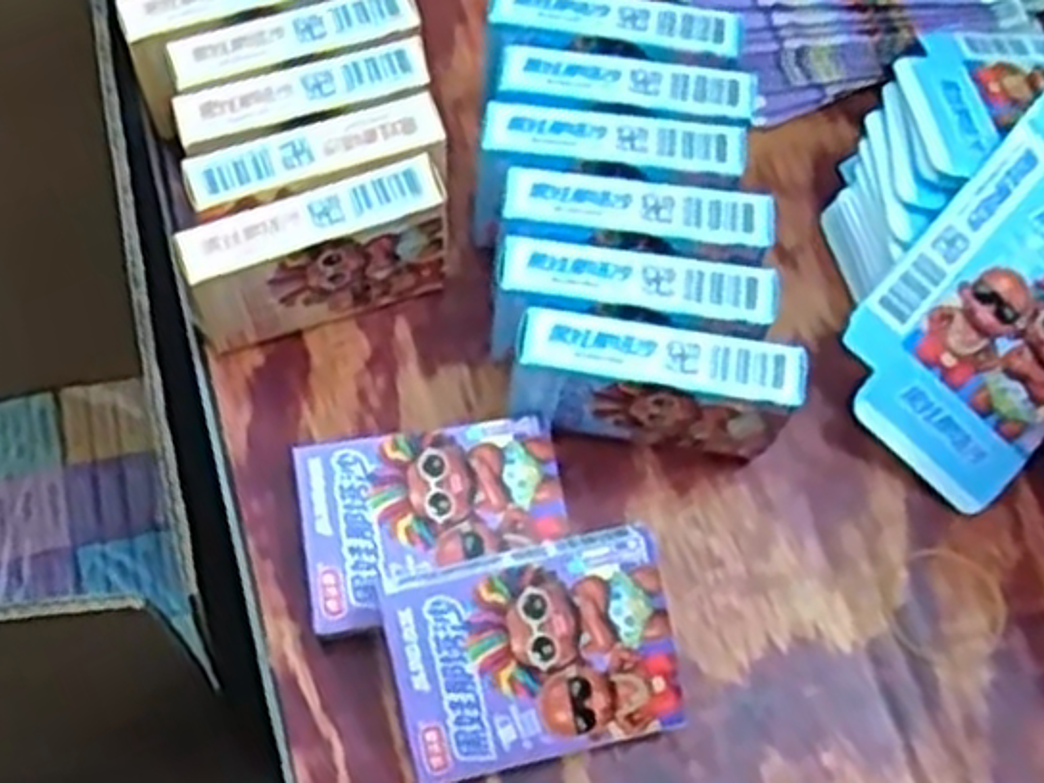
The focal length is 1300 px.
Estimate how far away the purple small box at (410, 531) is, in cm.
45.8
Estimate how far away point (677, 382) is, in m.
0.44
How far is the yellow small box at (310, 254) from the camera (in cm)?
47.4
